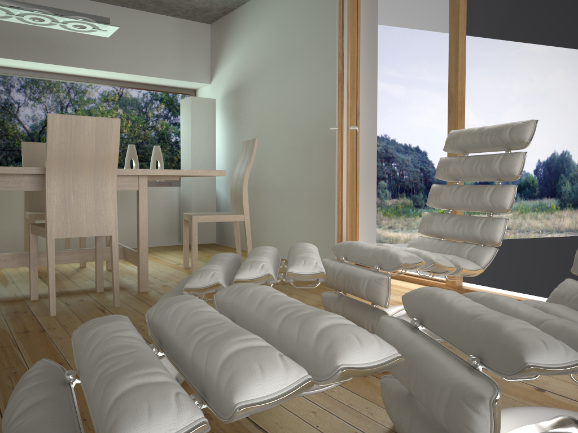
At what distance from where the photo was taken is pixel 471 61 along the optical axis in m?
3.01

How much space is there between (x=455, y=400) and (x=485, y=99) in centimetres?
239

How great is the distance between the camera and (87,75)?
518 centimetres

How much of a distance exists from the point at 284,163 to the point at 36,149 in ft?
6.89

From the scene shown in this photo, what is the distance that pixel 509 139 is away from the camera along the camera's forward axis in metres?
2.35

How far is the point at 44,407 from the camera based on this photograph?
2.71 ft

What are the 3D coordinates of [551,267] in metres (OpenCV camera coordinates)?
(1.38, 0.35, 2.64)

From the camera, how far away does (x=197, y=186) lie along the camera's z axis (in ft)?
16.7

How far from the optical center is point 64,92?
515 cm

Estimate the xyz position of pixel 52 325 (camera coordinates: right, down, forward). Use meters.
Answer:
(-1.11, 0.58, 2.35)

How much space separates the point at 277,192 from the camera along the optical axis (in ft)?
14.8

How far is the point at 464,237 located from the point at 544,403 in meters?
0.99

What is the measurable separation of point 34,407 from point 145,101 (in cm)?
516

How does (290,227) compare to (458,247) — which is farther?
(290,227)

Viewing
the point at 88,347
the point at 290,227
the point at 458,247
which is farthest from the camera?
the point at 290,227

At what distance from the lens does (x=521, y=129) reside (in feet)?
7.55

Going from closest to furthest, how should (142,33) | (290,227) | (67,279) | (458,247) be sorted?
(458,247), (67,279), (290,227), (142,33)

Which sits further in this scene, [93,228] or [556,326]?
[93,228]

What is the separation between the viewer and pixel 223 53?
5341mm

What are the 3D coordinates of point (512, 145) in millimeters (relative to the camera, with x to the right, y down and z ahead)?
(1054, -266, 2357)

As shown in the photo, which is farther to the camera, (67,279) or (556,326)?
(67,279)

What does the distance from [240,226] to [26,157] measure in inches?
79.8

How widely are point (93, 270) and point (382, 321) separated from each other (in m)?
3.05
